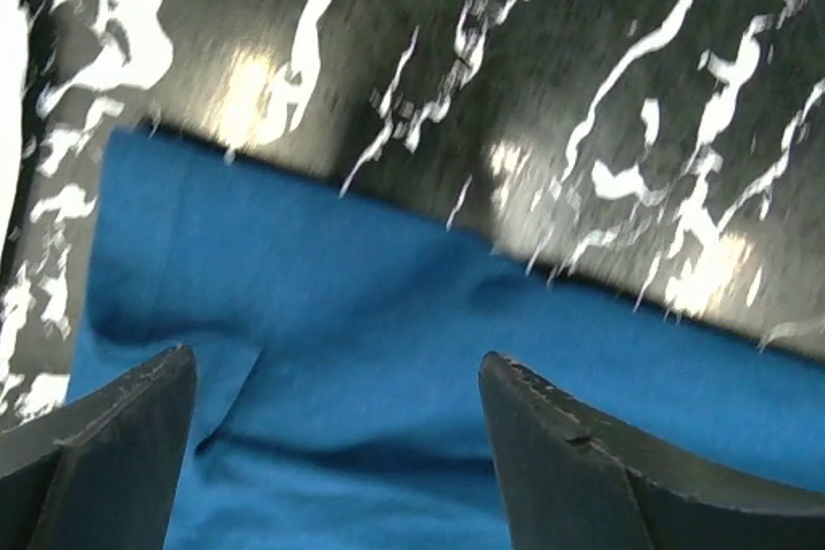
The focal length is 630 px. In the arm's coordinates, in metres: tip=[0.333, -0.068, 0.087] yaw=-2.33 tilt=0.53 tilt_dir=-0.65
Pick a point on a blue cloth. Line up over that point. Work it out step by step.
Blue cloth: pixel (337, 320)
Where the gripper would land: (352, 283)
Gap right in the image: about -0.005 m
Gap up in the image: about -0.013 m
Image right, in the arm's axes = (cos(yaw), sin(yaw)) = (cos(-2.33), sin(-2.33)) = (-0.688, -0.725)
Image up, in the arm's axes = (-sin(yaw), cos(yaw)) = (0.725, -0.688)
Move = gap right * image right + gap up * image up = -0.005 * (-0.688, -0.725) + (-0.013) * (0.725, -0.688) = (-0.006, 0.013) m
Target = tip + move = (0.333, -0.068) + (-0.006, 0.013) = (0.327, -0.055) m
Length of the move = sqrt((-0.006)^2 + 0.013^2) = 0.014 m
Lined up to begin with (within 0.02 m)? 0.014 < 0.02, so yes
